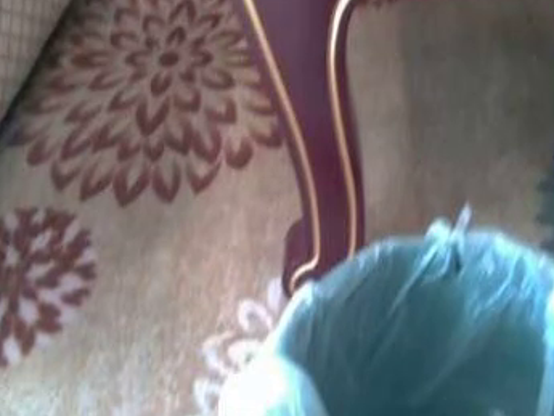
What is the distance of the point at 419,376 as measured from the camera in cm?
41.7

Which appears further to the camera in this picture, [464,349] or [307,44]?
[307,44]

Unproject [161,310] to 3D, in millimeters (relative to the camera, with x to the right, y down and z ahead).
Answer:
(-163, 109, 736)

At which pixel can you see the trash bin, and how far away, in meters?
(485, 384), 0.404 meters

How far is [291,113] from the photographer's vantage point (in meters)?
0.55

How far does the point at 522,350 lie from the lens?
0.38 metres

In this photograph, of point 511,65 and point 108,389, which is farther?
point 511,65

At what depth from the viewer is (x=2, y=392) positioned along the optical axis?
68.5 centimetres

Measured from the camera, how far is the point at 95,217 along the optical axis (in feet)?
2.79

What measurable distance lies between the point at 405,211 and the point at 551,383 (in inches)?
16.95

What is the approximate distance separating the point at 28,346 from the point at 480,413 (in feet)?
1.97

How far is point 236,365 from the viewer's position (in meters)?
0.67

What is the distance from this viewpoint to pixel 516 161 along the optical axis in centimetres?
81.9

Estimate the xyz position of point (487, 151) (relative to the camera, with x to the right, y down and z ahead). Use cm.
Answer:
(34.0, -6.8, 83.8)

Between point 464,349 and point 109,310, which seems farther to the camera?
point 109,310

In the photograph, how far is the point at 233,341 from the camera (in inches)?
27.45

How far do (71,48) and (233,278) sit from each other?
0.62 metres

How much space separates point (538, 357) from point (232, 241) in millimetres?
504
